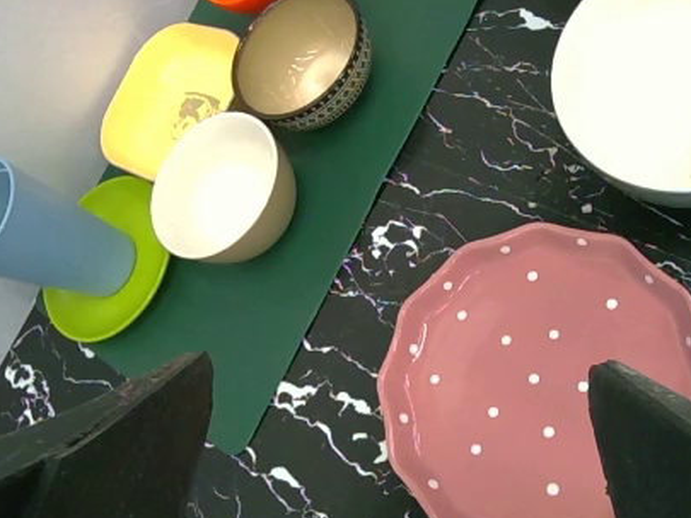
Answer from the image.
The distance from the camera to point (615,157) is 373 mm.
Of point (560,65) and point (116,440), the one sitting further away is point (560,65).
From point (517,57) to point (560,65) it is 108 mm.
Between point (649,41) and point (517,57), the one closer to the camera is point (649,41).
